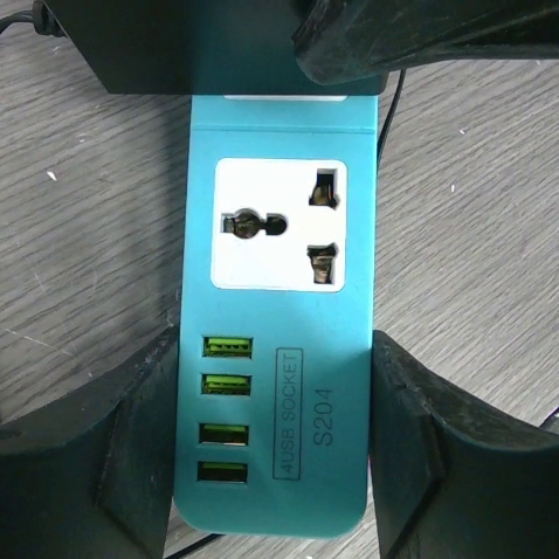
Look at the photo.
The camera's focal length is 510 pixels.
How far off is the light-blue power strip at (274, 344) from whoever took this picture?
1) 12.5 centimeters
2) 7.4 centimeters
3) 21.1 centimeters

1)

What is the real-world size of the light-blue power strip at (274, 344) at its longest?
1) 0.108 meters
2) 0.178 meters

1)

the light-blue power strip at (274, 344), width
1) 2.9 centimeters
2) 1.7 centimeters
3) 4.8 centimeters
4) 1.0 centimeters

3)

